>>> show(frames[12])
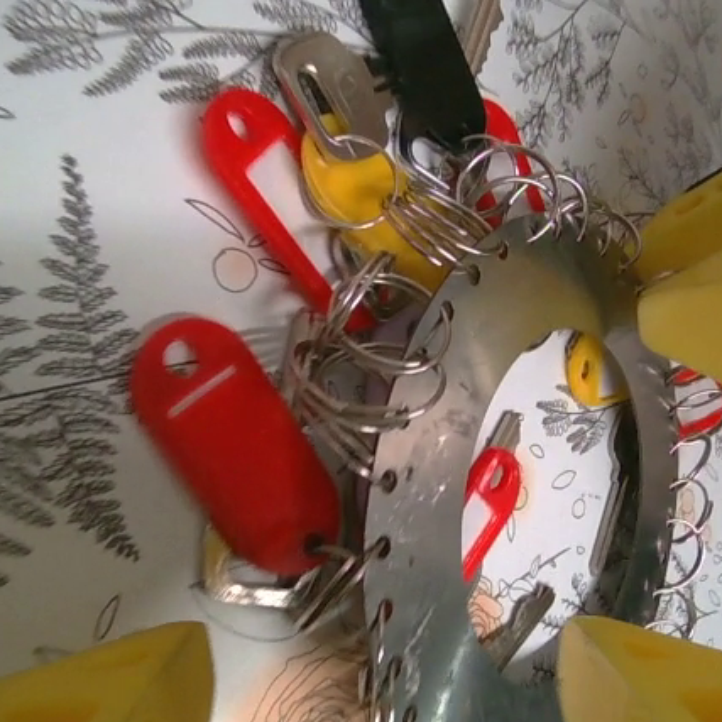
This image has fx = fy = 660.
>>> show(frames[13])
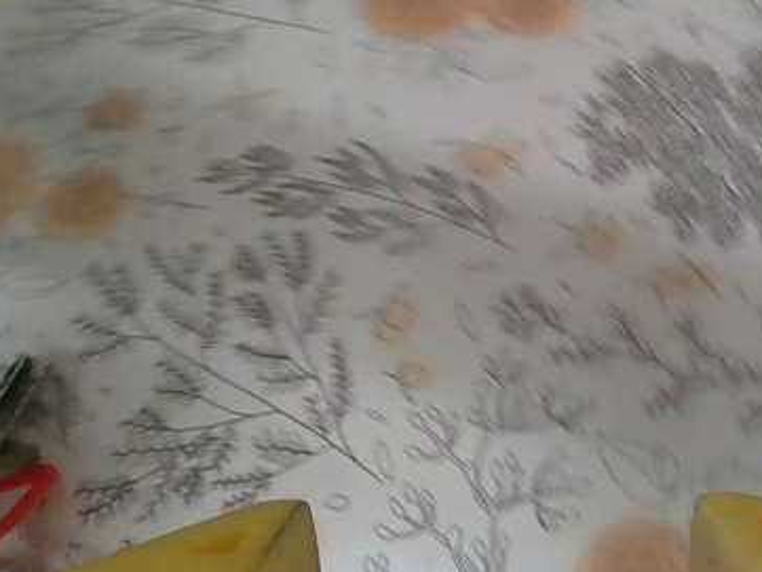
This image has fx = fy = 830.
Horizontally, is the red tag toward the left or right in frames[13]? Left.
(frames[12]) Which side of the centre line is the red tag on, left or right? Left.
